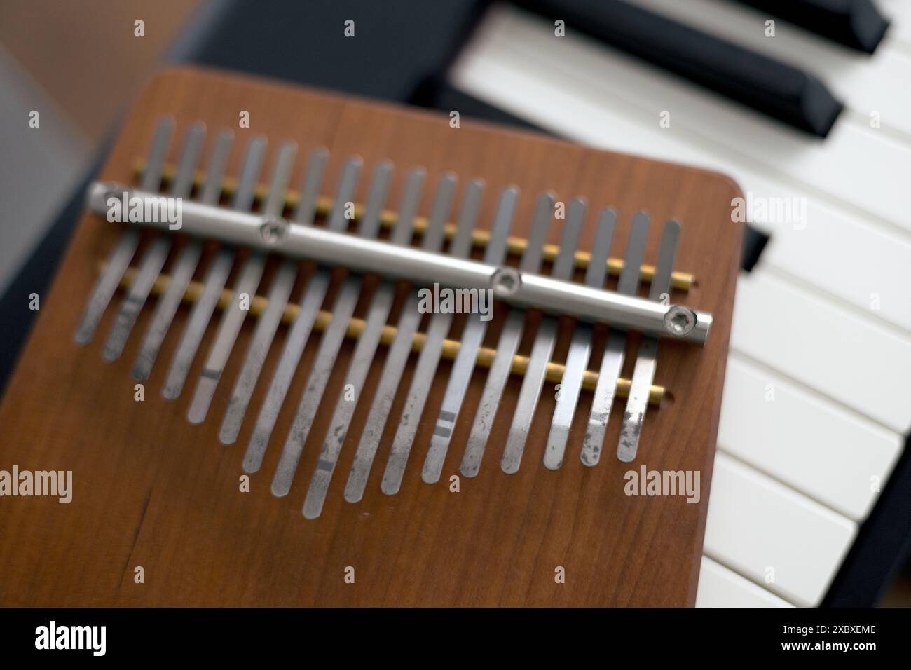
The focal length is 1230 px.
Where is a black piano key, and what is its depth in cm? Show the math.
Pixel: (490, 113)
Edges: (422, 83), (761, 250)
Span in the image = sqrt((761 - 422)^2 + (250 - 83)^2) = 378 px
Real span ≈ 9.3 cm
Depth = focal length * real span / span in the image = 1230 * 9.3 / 378 = 30.3 cm
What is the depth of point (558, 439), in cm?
24.8
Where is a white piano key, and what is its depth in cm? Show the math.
Pixel: (805, 439)
Edges: (725, 392), (884, 483)
Span in the image = sqrt((884 - 725)^2 + (483 - 392)^2) = 183 px
Real span ≈ 4.0 cm
Depth = focal length * real span / span in the image = 1230 * 4.0 / 183 = 26.9 cm
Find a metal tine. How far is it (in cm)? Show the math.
Pixel: (366, 348)
Edges: (309, 518), (424, 170)
Span in the image = sqrt((424 - 309)^2 + (518 - 170)^2) = 367 px
Real span ≈ 7.6 cm
Depth = focal length * real span / span in the image = 1230 * 7.6 / 367 = 25.5 cm
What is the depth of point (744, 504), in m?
0.264
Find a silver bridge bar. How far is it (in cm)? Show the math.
Pixel: (424, 268)
Edges: (91, 195), (706, 327)
Span in the image = sqrt((706 - 91)^2 + (327 - 195)^2) = 629 px
Real span ≈ 13.2 cm
Depth = focal length * real span / span in the image = 1230 * 13.2 / 629 = 25.8 cm
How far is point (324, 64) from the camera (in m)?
0.308
